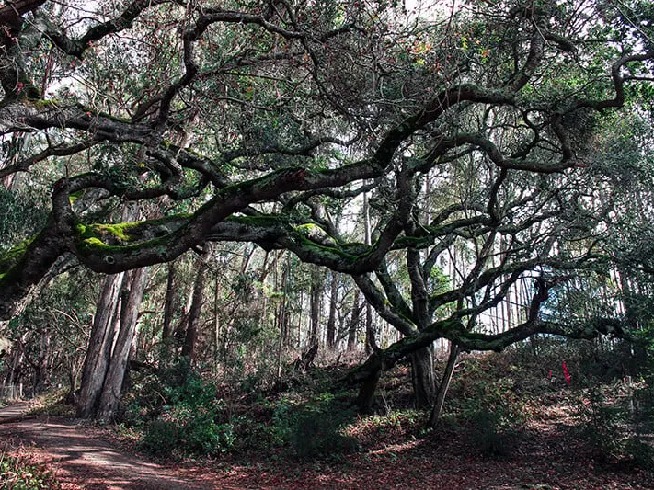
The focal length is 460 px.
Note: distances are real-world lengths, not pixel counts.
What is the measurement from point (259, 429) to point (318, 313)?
16.8 m

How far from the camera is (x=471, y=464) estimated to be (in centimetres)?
858

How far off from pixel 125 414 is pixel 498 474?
10.0m

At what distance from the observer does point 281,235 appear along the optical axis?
6.60 meters

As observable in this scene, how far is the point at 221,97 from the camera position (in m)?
5.68

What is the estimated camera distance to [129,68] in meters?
8.06

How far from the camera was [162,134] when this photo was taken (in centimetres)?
643

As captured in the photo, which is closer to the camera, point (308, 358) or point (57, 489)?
point (57, 489)

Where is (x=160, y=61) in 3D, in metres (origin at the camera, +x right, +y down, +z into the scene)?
(-2.40, -2.65, 6.60)

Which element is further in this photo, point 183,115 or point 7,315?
point 183,115

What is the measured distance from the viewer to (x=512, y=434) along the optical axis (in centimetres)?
888

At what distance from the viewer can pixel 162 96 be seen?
6597 millimetres

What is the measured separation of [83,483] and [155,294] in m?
17.0

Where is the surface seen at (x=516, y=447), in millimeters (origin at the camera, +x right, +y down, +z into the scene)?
(3672, 3923, 8979)

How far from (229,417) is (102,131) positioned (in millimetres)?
7091

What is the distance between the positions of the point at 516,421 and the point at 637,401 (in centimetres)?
246

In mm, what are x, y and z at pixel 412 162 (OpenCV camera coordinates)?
(1165, -1129, 6292)

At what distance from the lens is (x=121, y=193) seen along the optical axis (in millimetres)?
6713

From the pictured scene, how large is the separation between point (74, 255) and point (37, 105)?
1950 millimetres

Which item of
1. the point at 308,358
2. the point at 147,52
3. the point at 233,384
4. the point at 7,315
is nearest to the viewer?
the point at 7,315

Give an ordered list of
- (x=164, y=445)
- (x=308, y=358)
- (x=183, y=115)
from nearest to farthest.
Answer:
(x=183, y=115), (x=164, y=445), (x=308, y=358)

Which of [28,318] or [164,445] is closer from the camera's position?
[164,445]

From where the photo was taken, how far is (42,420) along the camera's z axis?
13.1 metres
